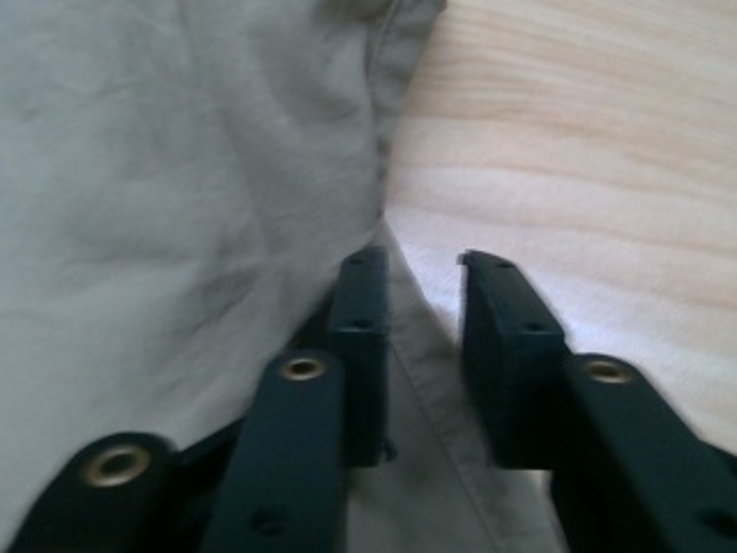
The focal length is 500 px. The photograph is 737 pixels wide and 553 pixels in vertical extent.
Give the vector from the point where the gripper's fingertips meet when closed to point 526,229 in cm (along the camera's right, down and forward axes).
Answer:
(3.0, -1.9, 2.2)

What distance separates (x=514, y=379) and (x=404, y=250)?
4.9 cm

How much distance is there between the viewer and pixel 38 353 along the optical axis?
10.2 cm

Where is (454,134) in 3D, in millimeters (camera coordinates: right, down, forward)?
(25, -41, 142)

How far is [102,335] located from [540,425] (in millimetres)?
85

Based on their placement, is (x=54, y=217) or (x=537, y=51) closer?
(x=54, y=217)

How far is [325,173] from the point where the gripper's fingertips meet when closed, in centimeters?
3.8

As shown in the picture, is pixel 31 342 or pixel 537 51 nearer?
pixel 31 342

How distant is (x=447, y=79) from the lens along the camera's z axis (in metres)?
0.149

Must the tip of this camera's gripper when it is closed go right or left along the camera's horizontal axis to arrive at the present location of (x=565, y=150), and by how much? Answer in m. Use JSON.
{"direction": "right", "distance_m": 0.045}

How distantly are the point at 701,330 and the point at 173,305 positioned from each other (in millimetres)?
130

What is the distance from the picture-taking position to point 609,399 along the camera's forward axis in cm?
6.4

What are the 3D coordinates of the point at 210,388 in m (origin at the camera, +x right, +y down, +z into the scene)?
(-0.032, 0.023, 0.103)

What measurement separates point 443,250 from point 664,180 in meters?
0.072

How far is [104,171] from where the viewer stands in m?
0.120

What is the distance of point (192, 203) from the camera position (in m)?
0.118

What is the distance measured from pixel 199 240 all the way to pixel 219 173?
19mm

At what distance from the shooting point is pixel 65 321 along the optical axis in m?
0.105

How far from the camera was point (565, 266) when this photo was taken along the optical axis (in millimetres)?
131

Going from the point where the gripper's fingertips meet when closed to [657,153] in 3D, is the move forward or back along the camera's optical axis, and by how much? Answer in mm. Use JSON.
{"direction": "forward", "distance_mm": 34}

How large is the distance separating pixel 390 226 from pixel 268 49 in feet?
0.185

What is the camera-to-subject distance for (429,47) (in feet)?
0.501

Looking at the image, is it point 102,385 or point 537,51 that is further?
point 537,51

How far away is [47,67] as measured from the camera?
0.131 meters

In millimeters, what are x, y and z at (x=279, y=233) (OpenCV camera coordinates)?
(-20, -10, 116)
